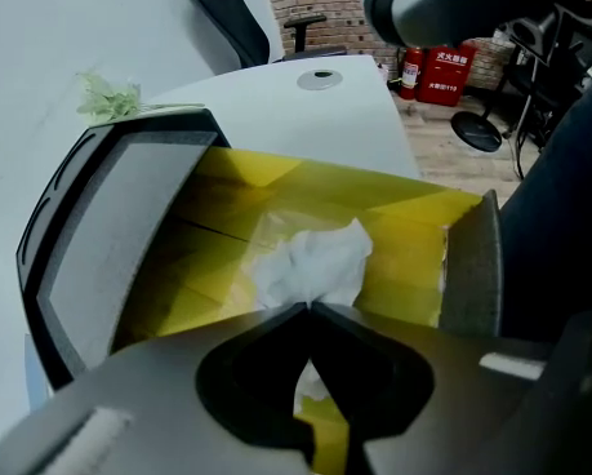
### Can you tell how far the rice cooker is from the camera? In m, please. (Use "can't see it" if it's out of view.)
can't see it

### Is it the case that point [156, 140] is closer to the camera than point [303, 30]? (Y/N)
Y

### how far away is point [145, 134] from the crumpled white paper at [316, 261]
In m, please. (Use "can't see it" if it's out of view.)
0.189m

